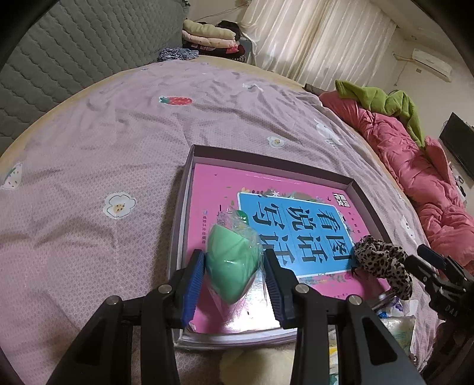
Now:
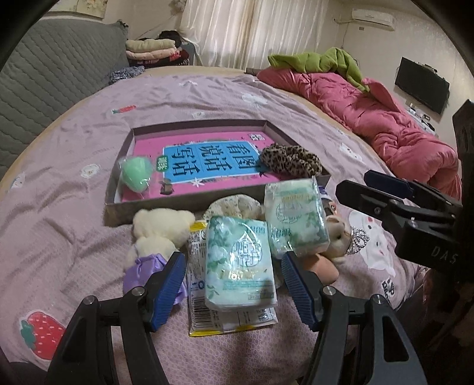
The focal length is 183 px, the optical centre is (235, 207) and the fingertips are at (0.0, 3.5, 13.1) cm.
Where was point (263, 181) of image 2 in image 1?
[355, 284]
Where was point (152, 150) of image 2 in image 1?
[221, 193]
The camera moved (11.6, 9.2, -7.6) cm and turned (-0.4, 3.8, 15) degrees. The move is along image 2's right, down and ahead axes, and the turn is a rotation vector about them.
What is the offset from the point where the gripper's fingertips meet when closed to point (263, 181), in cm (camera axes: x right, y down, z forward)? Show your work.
Same point in image 1: (355, 284)
Lens distortion: too large to triangulate
Depth ≈ 26.5 cm
Right of the camera = (x − centre x) × depth / focal length = (263 − 235) × 26.5 / 183 = 4.1 cm
Down from the camera = (y − centre y) × depth / focal length = (181 − 207) × 26.5 / 183 = -3.8 cm
From the fingertips = (right, down, depth) − fingertips = (4.1, -3.8, 26.5) − (0.0, 3.5, 13.1) = (4.1, -7.3, 13.4) cm
Between the fingers? no
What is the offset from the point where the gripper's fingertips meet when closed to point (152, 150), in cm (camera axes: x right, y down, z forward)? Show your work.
Same point in image 1: (221, 193)
Lens distortion: too large to triangulate
Depth ≈ 29.7 cm
Right of the camera ≈ -15.2 cm
Down from the camera ≈ -10.4 cm
From the fingertips = (right, down, depth) − fingertips = (-15.2, -10.4, 29.7) − (0.0, 3.5, 13.1) = (-15.2, -13.9, 16.6) cm
Between the fingers? no
